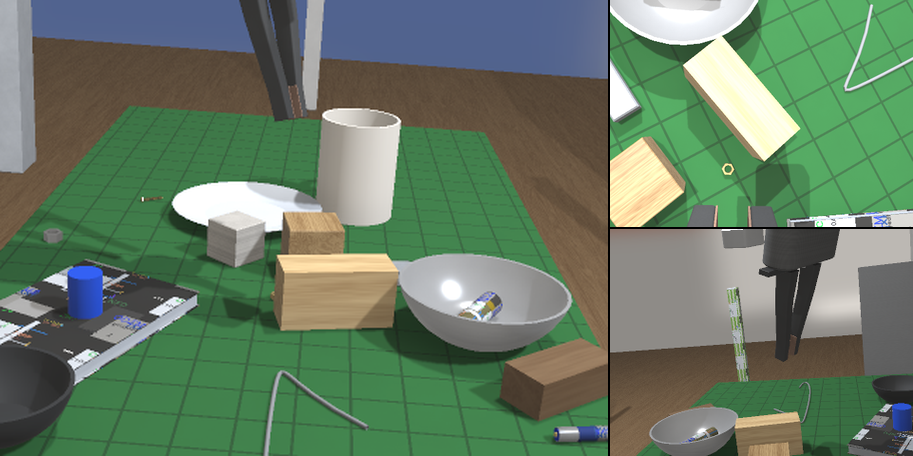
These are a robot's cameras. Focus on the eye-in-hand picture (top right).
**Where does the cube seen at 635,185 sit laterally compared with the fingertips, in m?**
Left 0.072 meters.

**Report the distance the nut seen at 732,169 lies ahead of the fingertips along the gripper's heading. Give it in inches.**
Around 5.9 inches.

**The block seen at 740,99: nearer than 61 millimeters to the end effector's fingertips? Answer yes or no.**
No.

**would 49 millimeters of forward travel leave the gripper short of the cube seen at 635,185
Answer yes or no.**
Yes.

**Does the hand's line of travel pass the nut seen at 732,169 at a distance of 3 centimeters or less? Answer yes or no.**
No.

